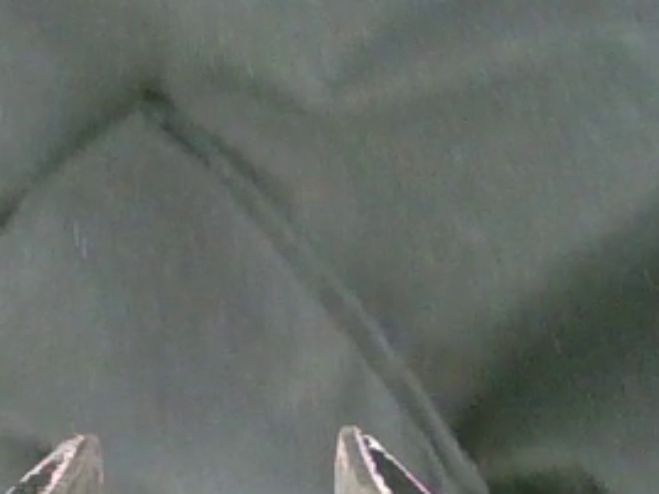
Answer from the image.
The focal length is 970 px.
- point (355, 443) or point (615, 222) in front: Point (355, 443)
- d(point (25, 43), point (325, 151)): 5.8 cm
- point (325, 151) depth from viewpoint: 18.6 cm
- camera depth of point (406, 229): 19.4 cm
- direct distance point (355, 443)–point (615, 222): 8.3 cm
